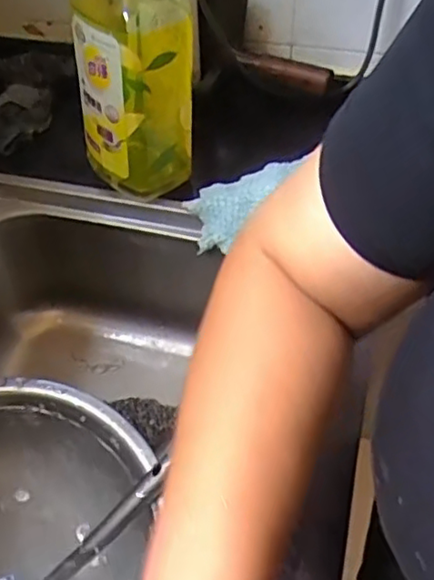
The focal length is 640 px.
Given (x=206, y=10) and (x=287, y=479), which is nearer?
(x=287, y=479)

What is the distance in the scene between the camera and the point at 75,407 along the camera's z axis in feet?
2.03

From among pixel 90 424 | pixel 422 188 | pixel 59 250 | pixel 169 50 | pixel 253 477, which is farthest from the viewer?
pixel 59 250

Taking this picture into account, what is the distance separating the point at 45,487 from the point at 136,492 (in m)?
0.13

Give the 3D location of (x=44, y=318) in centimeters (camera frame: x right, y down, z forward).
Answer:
(-20.6, 3.4, 75.8)

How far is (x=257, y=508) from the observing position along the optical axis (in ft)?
0.97

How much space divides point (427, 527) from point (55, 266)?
1.864 ft

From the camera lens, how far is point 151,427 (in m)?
0.67

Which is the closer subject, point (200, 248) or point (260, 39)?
point (200, 248)

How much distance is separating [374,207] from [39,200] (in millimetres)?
472

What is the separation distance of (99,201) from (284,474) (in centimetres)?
43.0

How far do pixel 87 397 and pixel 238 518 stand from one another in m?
0.35

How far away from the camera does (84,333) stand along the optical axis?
29.87 inches

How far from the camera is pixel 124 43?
0.54 metres

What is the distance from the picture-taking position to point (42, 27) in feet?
2.55

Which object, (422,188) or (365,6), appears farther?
(365,6)

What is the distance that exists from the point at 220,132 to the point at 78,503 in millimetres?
440

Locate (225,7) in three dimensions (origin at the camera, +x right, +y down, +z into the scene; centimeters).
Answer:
(0.9, -29.7, 66.0)

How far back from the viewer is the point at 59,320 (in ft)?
2.47

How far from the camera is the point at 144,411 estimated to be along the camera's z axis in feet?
2.23

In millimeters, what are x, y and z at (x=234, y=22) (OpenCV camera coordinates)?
(19, -289, 679)

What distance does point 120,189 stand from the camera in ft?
2.16

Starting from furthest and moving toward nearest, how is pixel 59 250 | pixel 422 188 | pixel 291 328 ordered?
pixel 59 250 > pixel 291 328 > pixel 422 188
